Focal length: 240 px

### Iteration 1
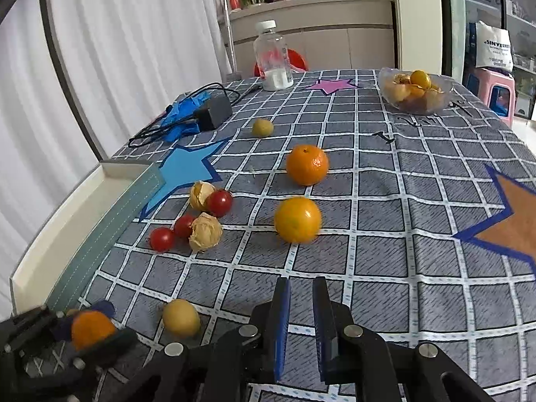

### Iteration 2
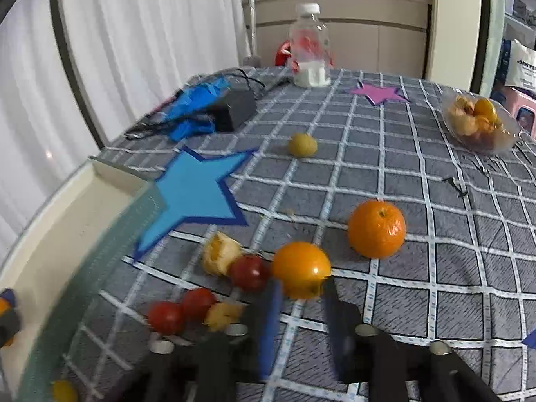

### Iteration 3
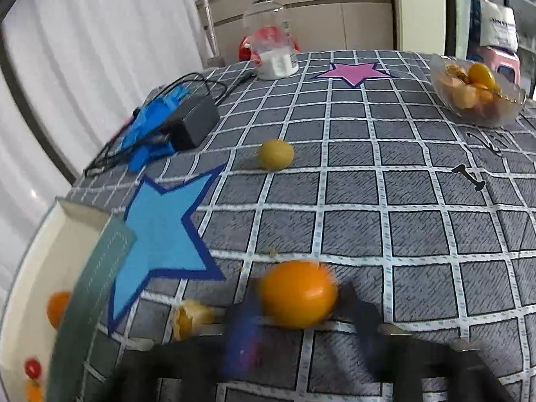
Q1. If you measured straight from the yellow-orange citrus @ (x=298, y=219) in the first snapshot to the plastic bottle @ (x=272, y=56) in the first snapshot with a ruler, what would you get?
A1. The real-world distance between the yellow-orange citrus @ (x=298, y=219) in the first snapshot and the plastic bottle @ (x=272, y=56) in the first snapshot is approximately 42.0cm.

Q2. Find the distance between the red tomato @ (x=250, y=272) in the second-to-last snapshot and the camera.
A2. In camera coordinates, the red tomato @ (x=250, y=272) in the second-to-last snapshot has a depth of 14.0cm.

